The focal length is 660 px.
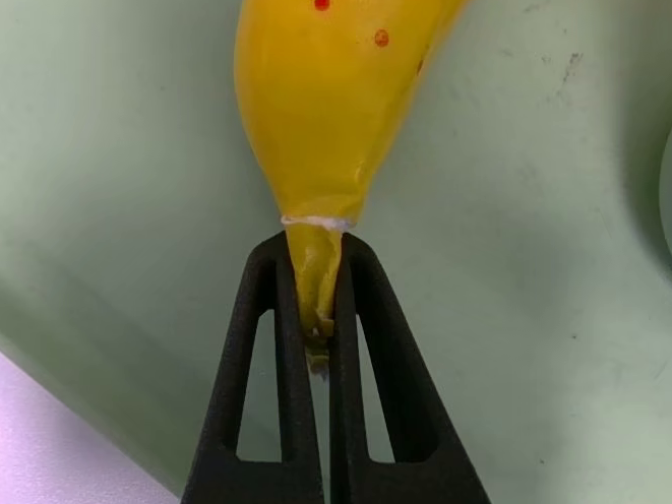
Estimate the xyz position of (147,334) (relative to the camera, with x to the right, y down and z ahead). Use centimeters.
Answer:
(-3.9, 1.7, 13.2)

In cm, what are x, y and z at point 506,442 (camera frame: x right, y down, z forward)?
(3.3, 3.8, 13.5)

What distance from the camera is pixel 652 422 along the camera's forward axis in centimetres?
13.7

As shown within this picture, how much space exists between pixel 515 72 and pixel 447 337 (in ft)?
0.18

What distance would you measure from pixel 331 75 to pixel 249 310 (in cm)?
3.8

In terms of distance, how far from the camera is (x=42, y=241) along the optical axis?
0.13 m

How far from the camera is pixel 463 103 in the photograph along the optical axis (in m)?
0.14

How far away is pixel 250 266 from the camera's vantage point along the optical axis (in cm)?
11.1

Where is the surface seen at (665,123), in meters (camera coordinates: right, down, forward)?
(0.063, -0.025, 0.139)

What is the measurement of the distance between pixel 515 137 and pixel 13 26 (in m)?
0.11

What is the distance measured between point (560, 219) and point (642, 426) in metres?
0.04

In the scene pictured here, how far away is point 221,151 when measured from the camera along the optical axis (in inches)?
5.27

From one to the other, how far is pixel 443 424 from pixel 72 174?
3.60 inches

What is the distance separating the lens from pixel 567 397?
13.6 cm

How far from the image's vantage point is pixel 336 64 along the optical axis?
98 millimetres

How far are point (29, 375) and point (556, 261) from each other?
11.0 centimetres

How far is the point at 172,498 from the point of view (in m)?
0.13

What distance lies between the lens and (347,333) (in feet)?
0.32
